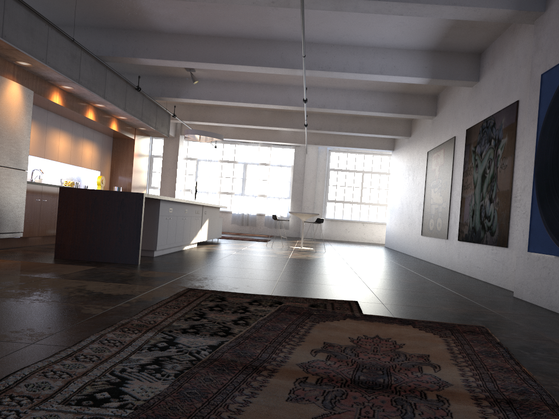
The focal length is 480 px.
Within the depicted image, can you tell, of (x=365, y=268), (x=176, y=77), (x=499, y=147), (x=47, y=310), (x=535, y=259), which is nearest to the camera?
(x=47, y=310)

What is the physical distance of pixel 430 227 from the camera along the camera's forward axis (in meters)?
11.3

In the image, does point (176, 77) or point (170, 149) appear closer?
point (176, 77)

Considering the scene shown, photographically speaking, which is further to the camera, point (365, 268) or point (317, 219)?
point (317, 219)

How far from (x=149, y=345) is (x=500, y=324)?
292cm

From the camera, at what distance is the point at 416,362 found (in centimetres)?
266

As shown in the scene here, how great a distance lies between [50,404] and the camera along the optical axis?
1775 millimetres

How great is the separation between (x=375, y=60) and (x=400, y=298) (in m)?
5.12

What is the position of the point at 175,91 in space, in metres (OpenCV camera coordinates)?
(-3.02, -3.12, 11.71)

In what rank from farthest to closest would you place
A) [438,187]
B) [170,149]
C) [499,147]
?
1. [170,149]
2. [438,187]
3. [499,147]

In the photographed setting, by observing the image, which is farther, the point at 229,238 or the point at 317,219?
the point at 229,238

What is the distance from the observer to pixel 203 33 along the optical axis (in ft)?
28.4

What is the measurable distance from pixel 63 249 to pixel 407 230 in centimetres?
973

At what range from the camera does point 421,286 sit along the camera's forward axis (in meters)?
6.42

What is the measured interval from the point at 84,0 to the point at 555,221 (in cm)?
748

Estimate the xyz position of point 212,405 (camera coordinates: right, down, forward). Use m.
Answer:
(-0.34, 0.72, 1.88)

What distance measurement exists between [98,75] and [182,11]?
6.85 ft

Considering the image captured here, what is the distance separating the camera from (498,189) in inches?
292

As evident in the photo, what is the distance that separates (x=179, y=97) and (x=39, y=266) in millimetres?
7071

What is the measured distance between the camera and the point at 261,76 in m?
11.1

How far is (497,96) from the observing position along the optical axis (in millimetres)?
7758

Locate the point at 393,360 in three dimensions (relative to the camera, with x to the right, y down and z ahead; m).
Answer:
(0.52, 0.78, 2.68)

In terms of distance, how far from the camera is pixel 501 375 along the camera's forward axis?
100 inches
